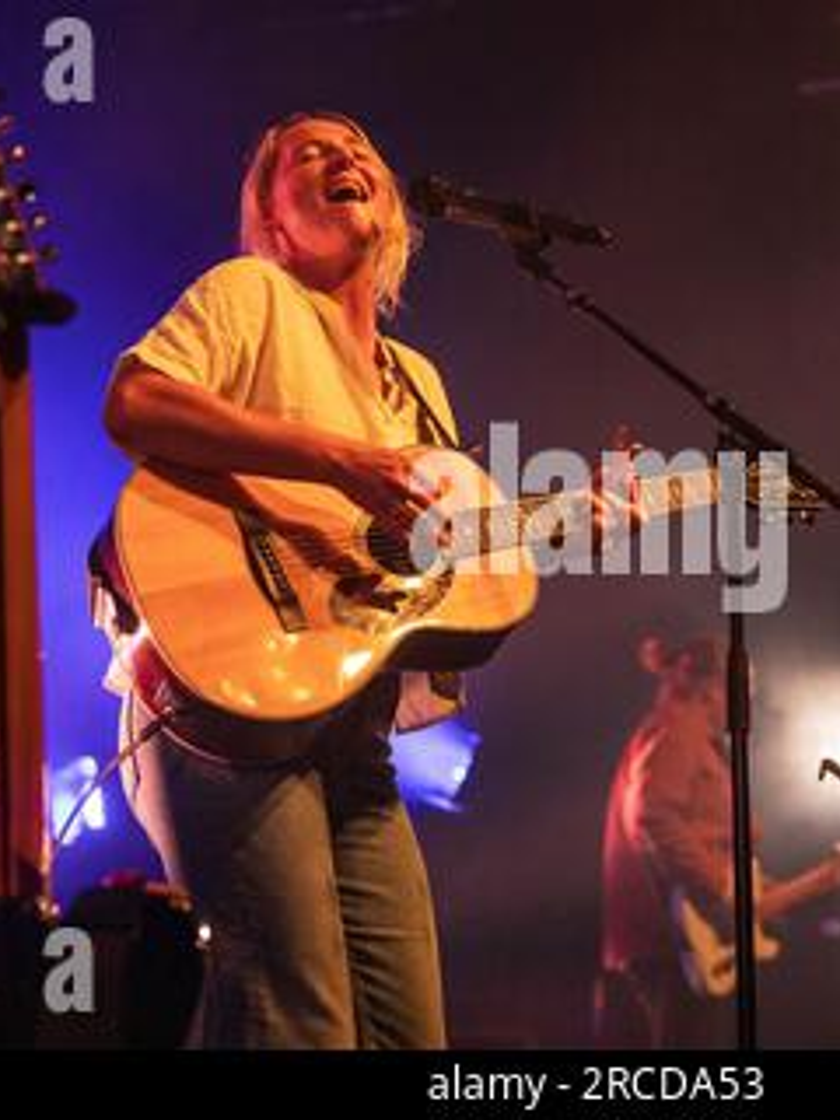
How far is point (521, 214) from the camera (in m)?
3.168
